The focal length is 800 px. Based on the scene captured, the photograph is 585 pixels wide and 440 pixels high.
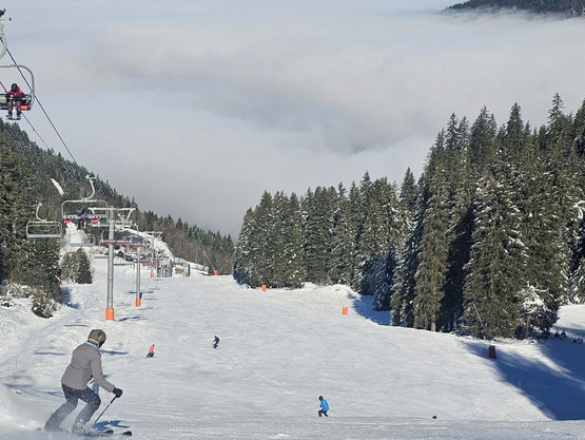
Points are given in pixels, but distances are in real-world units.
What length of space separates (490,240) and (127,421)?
39.5 m

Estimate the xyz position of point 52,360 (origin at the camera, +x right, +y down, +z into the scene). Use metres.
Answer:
(-9.18, 5.35, 30.46)

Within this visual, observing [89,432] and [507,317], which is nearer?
[89,432]

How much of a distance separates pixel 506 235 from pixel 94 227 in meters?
26.4

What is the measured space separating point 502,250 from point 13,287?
33.2 m

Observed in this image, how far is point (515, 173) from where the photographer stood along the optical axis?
56902 mm

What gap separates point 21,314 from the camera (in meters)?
45.7

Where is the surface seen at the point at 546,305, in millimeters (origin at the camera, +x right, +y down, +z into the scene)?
(17008, 5706, 54438)

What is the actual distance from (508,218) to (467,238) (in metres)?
7.30

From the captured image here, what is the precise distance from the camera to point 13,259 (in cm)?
5823

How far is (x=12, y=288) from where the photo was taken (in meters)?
54.9

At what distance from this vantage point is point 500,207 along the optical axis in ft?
174

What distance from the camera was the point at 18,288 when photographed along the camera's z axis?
183 ft

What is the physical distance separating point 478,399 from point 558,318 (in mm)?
26167

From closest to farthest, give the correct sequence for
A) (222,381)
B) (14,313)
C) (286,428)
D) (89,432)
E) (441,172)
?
(89,432) < (286,428) < (222,381) < (14,313) < (441,172)

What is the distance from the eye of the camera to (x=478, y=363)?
43668 mm

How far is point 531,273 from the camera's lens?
179 ft

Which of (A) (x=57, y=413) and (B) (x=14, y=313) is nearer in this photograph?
(A) (x=57, y=413)

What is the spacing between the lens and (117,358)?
3485 centimetres

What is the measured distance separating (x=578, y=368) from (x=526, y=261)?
940 cm

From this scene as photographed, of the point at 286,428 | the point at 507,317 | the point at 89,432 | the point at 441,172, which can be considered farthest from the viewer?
the point at 441,172

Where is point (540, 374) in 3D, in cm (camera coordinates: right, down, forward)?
(1325, 823, 4360)

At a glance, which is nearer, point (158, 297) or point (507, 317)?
point (507, 317)
